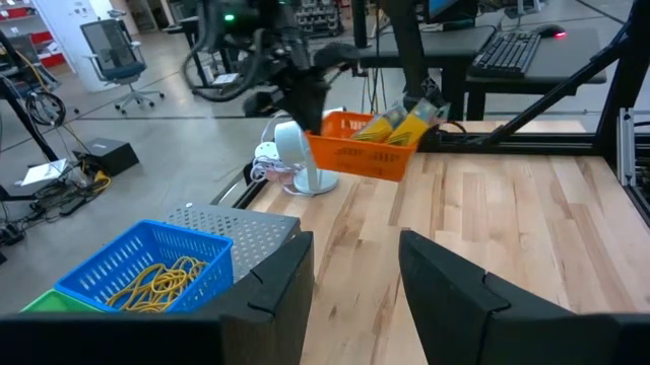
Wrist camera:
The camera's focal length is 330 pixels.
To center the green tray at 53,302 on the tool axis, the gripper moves 293 millimetres left and 172 millimetres down.
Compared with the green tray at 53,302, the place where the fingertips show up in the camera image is higher.
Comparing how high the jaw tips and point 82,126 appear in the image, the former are lower.
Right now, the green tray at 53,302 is 383 millimetres from the gripper tips.
